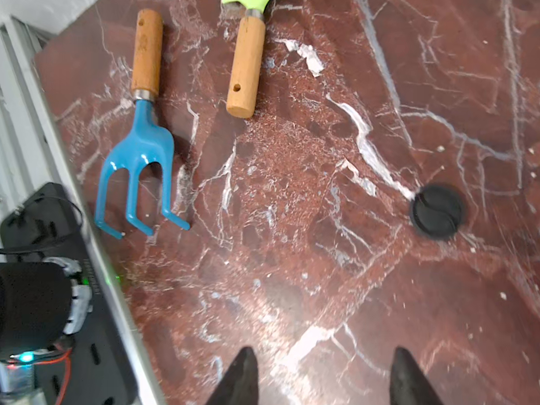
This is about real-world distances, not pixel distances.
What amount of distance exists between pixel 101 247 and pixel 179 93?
0.14m

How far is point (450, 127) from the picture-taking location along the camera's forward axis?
23.0cm

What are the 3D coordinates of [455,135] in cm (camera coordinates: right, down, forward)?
(13.4, -4.5, 22.8)

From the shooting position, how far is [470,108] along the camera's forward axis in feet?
0.74

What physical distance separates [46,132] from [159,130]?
0.15 metres

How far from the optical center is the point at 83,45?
0.38 m

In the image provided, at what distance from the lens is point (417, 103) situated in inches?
9.48

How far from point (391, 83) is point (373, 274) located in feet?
0.44

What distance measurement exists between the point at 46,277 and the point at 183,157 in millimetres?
129

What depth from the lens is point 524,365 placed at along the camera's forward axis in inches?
7.79

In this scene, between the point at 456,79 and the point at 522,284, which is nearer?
the point at 522,284

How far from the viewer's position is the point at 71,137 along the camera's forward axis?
36.6 centimetres

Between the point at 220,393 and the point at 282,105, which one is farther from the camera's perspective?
the point at 282,105

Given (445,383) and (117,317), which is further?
(117,317)

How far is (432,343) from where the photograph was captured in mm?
219

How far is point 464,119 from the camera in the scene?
0.23 meters

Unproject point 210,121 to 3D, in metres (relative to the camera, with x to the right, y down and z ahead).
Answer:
(-0.050, -0.068, 0.308)
